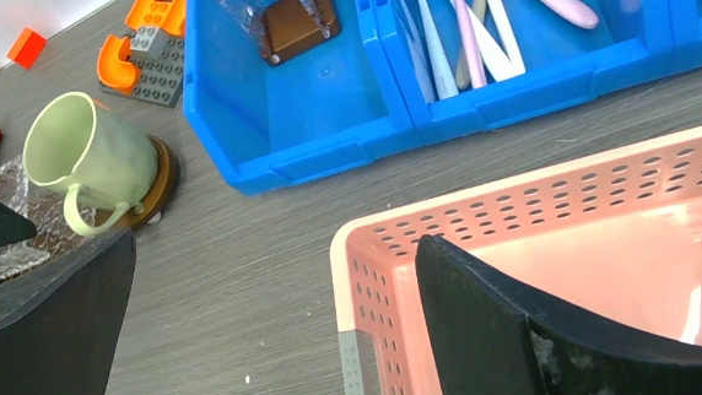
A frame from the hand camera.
Determine the axial distance between the fingertips and the pink basket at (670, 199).
11.1 centimeters
Sideways, where's the pink basket compared to the fingertips?
right by 23.2 centimeters
